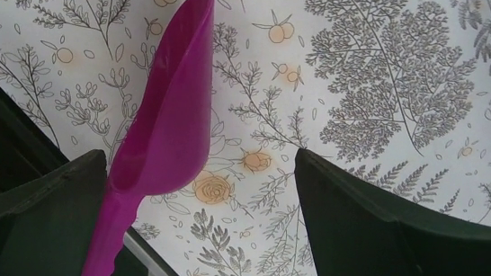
How far must I push the gripper forward so the fingertips line up with the scoop? I need it in m.
0.012 metres
In which lateral direction, left or right, does the scoop sit relative to the gripper?
A. right
B. left
B
